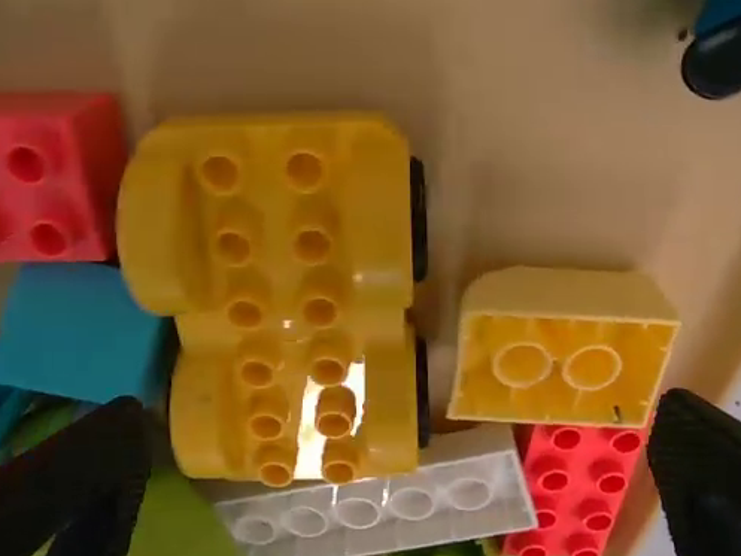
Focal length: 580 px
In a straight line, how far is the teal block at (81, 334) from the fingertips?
about 7.6 cm
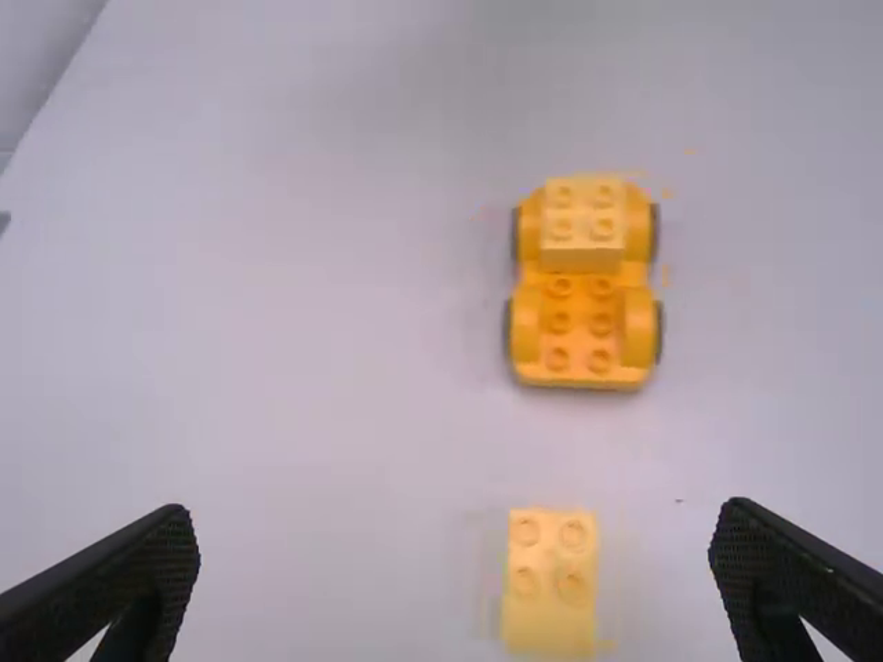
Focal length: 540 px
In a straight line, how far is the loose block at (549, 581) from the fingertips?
about 10.4 cm
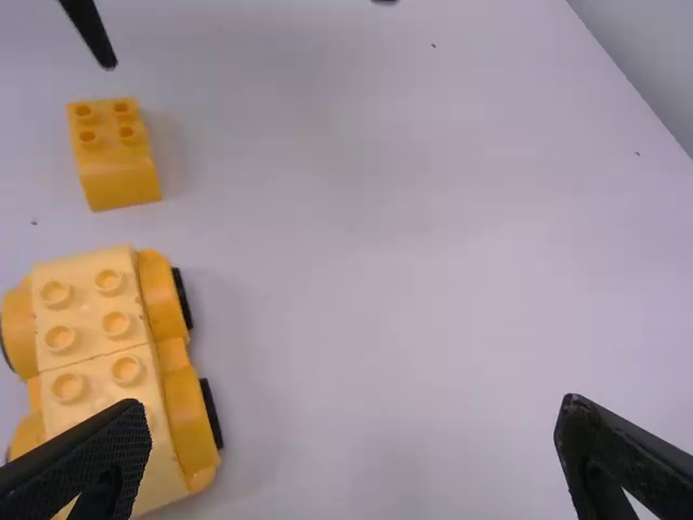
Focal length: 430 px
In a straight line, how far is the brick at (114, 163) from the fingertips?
about 16.4 cm
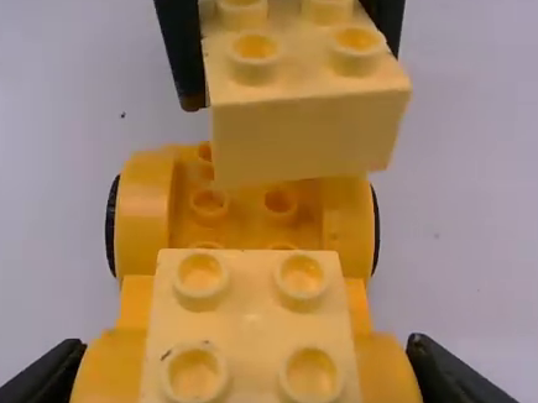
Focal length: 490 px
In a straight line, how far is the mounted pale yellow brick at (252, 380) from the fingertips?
about 2.7 cm
